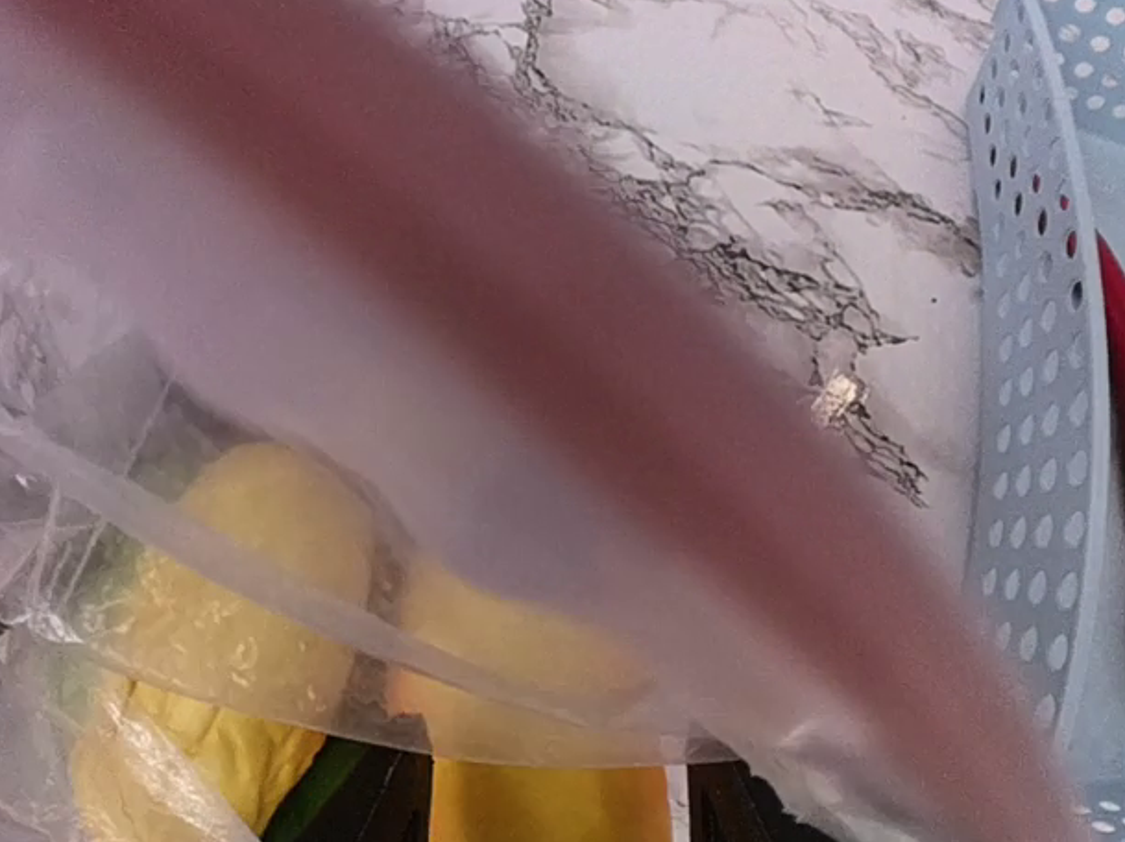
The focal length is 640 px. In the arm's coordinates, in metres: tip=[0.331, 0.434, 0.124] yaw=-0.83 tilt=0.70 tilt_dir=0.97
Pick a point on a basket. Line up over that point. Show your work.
Basket: at (1059, 109)
Where the gripper would land: (615, 644)
Error right in the picture ≈ 0.135 m
Error up in the picture ≈ 0.136 m
Picture right, in the arm's axes = (cos(yaw), sin(yaw)) = (cos(-0.83), sin(-0.83)) = (0.675, -0.738)
Picture up, in the arm's axes = (-sin(yaw), cos(yaw)) = (0.738, 0.675)
Move = error right * picture right + error up * picture up = 0.135 * (0.675, -0.738) + 0.136 * (0.738, 0.675) = (0.191, -0.008) m
Target = tip + move = (0.331, 0.434) + (0.191, -0.008) = (0.522, 0.426) m
Distance to move = sqrt(0.191^2 + (-0.008)^2) = 0.191 m
Already lined up (within 0.02 m)? 0.191 >= 0.02, so no
